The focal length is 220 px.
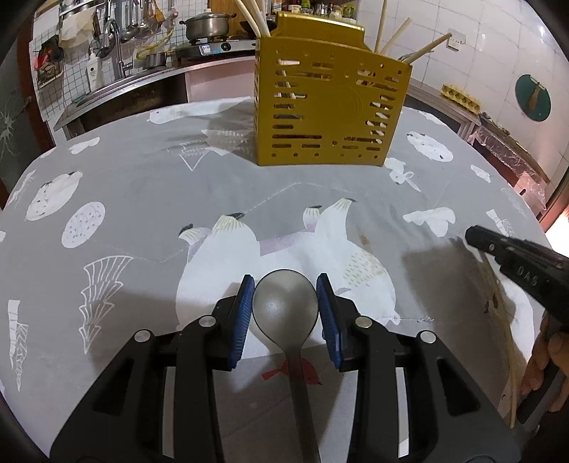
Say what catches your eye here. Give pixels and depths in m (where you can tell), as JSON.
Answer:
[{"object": "grey metal spoon", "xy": [284, 305], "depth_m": 0.110}, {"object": "yellow slotted utensil holder", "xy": [329, 103], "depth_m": 0.178}, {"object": "chopstick", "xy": [508, 341]}]

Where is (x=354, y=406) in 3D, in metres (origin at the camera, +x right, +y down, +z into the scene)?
(0.039, 0.101, 0.089)

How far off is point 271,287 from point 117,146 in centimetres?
30.6

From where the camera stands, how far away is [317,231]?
0.17m

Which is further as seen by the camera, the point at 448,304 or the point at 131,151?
the point at 131,151

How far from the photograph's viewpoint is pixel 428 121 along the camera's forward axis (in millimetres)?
408

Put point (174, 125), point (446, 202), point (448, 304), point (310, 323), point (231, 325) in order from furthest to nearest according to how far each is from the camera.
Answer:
point (174, 125)
point (446, 202)
point (448, 304)
point (310, 323)
point (231, 325)

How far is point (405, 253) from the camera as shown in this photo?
15.9cm

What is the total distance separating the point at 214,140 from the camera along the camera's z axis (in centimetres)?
24.3

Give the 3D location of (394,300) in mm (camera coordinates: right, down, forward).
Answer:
(77, 51, 133)

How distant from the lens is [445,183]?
0.24m

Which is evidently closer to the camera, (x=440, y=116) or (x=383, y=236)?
(x=383, y=236)

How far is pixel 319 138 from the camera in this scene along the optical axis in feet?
0.68

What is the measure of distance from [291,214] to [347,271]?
6.4cm

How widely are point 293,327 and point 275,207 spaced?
0.338 ft

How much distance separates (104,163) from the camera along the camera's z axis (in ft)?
0.69

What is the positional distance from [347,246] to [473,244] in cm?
13.4

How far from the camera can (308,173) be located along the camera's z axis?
0.21 metres
